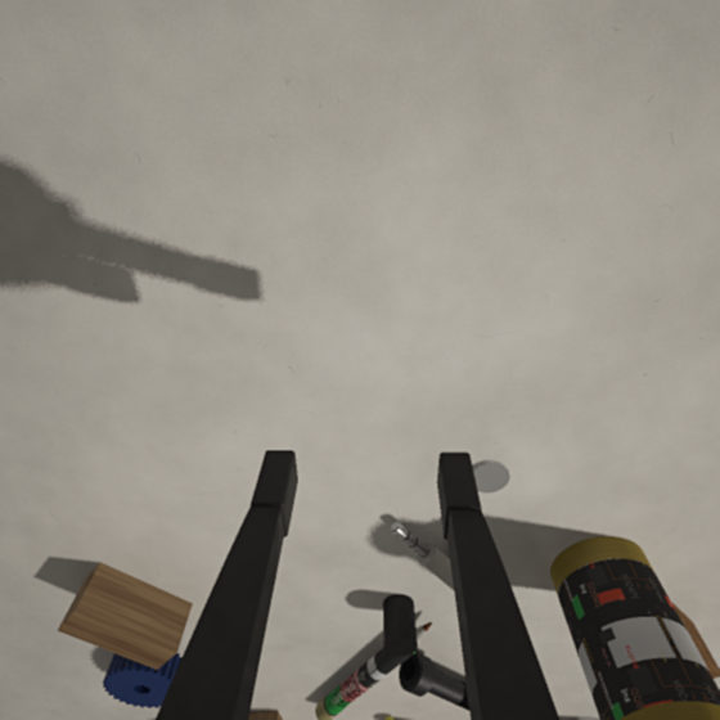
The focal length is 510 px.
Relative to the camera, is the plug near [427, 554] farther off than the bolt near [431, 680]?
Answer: no
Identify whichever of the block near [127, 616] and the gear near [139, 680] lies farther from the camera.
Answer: gear
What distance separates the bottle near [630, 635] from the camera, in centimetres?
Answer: 24.6
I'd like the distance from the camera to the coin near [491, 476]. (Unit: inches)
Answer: 10.5
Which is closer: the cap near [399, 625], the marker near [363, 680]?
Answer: cap
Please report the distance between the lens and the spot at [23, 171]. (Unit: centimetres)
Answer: 19.1
